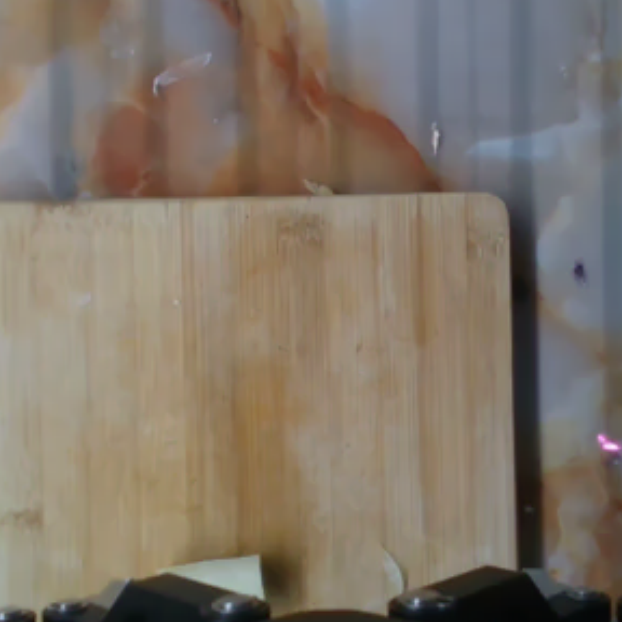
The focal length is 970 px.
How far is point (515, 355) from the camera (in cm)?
42.7
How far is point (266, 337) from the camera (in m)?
0.41
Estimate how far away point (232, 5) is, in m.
0.42
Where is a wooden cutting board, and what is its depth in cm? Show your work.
Pixel: (227, 357)
Opposite edges: (223, 198), (233, 555)
Span in pixels = sqrt((233 - 223)^2 + (555 - 198)^2) = 357 px
Real span ≈ 14.9 cm
Depth = focal length * real span / span in pixels = 970 * 14.9 / 357 = 40.5 cm
